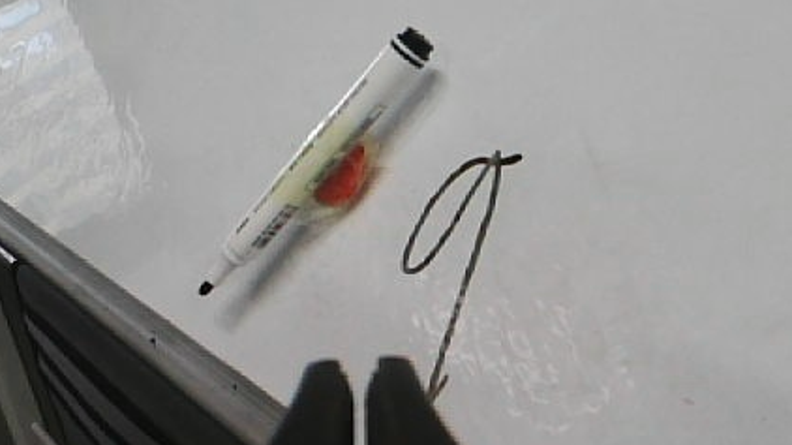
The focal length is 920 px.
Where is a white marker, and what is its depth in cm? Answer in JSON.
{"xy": [393, 72], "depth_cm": 33.8}
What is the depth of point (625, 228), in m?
0.280
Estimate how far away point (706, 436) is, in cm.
24.7
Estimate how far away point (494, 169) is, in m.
0.319
